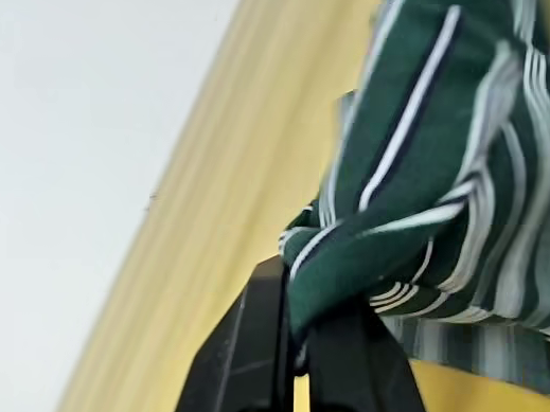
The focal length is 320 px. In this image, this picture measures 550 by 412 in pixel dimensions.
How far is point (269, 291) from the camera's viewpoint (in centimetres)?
6.7

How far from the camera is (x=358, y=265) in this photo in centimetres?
6.4

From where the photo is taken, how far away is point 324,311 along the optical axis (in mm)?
62

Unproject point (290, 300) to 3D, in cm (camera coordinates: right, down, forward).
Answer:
(0.3, 2.0, 6.6)

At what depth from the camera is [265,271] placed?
0.075 meters

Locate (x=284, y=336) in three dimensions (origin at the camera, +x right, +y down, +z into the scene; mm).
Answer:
(2, 25, 60)

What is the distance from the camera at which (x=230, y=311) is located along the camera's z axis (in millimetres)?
67

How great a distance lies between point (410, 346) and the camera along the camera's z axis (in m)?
0.195

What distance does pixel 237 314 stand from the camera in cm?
6.5

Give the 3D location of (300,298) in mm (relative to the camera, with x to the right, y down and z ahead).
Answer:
(5, 19, 64)

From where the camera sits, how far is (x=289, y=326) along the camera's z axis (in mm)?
63

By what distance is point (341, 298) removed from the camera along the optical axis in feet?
0.207

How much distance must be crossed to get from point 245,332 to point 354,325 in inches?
0.82
